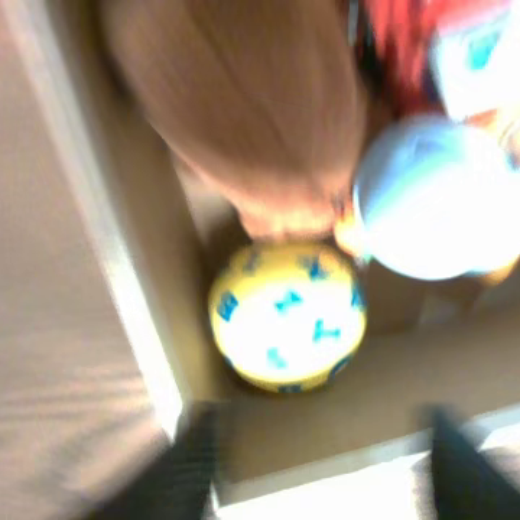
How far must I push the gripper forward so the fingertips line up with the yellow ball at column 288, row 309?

Roughly 8.0 cm.

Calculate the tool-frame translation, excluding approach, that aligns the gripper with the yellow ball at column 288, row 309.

Left by 1.0 cm, down by 2.2 cm.

